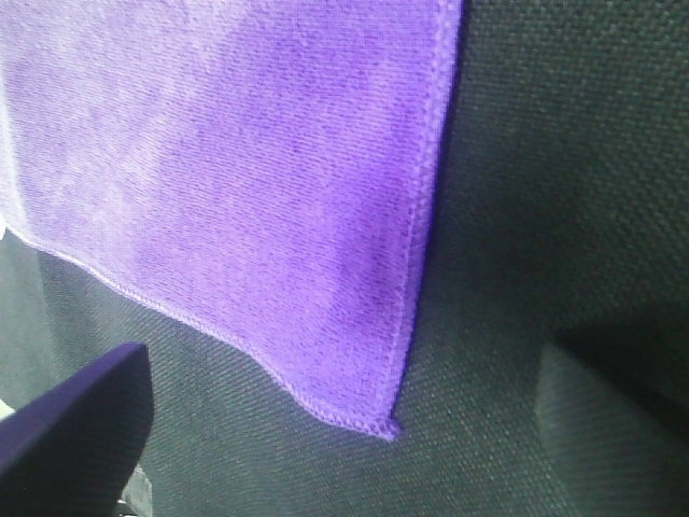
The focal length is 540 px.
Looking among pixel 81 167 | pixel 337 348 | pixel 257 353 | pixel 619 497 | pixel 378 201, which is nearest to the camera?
pixel 619 497

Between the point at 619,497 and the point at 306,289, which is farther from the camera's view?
the point at 306,289

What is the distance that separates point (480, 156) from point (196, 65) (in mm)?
90

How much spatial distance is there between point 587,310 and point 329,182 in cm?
6.8

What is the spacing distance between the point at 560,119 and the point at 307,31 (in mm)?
63

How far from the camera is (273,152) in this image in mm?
151

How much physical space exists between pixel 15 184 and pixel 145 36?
13.1cm

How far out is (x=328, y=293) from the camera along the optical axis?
15.5cm

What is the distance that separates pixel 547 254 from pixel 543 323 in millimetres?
16

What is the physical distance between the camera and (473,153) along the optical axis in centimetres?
11.6

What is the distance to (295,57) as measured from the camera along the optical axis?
0.446 feet

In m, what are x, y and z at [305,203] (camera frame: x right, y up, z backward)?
(-0.011, 0.010, -0.149)

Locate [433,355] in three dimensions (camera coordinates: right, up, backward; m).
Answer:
(0.023, -0.030, -0.140)

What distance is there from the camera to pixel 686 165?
9.4 cm

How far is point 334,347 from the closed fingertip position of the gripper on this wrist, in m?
0.040

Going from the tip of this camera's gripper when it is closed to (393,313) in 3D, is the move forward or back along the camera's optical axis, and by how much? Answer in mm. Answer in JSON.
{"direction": "forward", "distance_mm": 22}

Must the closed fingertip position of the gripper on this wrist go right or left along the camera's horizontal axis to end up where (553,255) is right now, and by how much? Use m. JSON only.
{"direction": "right", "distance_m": 0.043}

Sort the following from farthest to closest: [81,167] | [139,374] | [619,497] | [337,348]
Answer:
[81,167] → [337,348] → [139,374] → [619,497]

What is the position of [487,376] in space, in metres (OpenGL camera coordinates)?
(0.035, -0.033, -0.132)

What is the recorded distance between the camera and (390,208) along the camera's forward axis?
5.23 inches

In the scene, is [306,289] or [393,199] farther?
[306,289]

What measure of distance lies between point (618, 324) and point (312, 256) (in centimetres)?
7.9

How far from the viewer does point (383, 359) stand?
5.89 inches

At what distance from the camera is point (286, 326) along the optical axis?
0.170m

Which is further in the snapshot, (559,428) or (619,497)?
(559,428)

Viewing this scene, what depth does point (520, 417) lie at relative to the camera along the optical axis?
0.426ft

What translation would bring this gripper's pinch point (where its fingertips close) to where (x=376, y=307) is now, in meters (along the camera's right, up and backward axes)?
(0.008, 0.013, -0.025)
